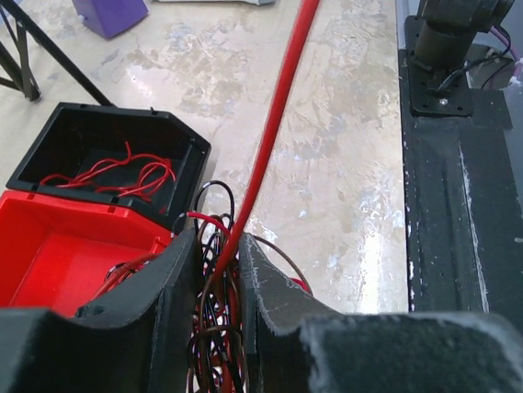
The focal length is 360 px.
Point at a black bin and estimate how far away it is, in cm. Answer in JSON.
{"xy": [80, 135], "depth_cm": 44.6}
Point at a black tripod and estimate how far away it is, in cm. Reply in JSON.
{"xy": [21, 80], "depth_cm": 50.0}
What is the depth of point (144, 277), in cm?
9.6
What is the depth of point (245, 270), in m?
0.104
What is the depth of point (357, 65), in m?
0.513
